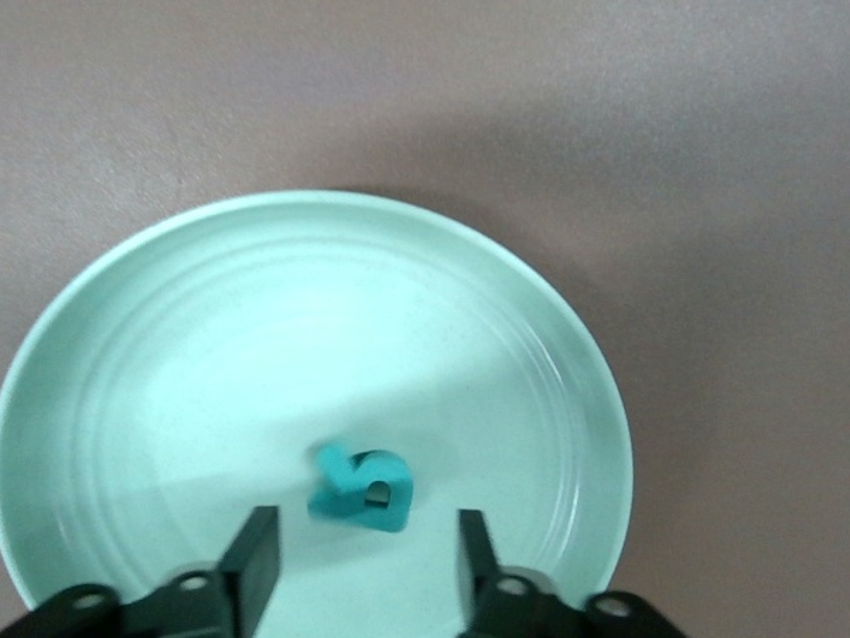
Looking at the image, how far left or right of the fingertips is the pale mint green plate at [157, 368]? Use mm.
Left by 70 mm.
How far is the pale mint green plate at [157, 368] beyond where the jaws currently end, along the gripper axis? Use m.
0.020 m.
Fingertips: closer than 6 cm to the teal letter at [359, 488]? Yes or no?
Yes.
